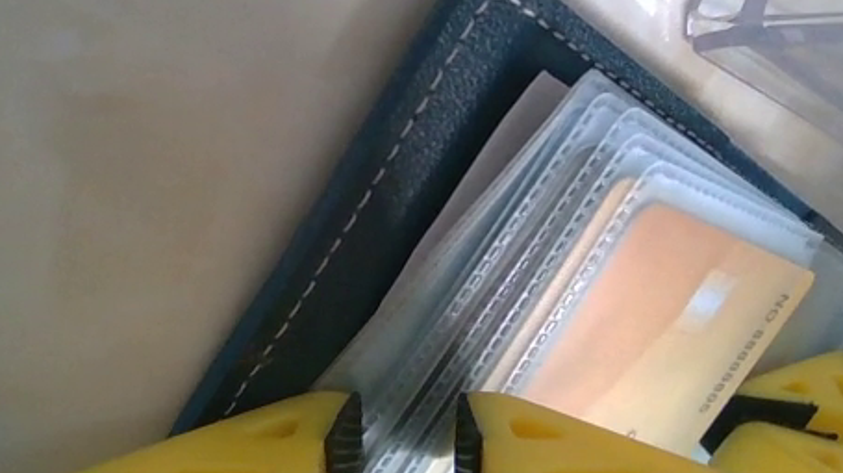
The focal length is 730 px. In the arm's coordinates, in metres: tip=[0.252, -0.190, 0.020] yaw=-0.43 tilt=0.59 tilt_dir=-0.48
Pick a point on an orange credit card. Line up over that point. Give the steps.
Orange credit card: at (688, 319)
Where the gripper would land: (403, 424)
Error right in the image ≈ 0.047 m
Error up in the image ≈ 0.000 m
Image right, in the arm's axes = (cos(yaw), sin(yaw)) = (cos(-0.43), sin(-0.43)) = (0.909, -0.417)
Image up, in the arm's axes = (-sin(yaw), cos(yaw)) = (0.417, 0.909)
Move = error right × image right + error up × image up = 0.047 × (0.909, -0.417) + 0.000 × (0.417, 0.909) = (0.043, -0.020) m
Target = tip + move = (0.252, -0.190) + (0.043, -0.020) = (0.295, -0.210) m
Length of the move = √(0.043² + (-0.020)²) = 0.047 m
Already lined up (within 0.02 m)? 0.047 ≥ 0.02, so no
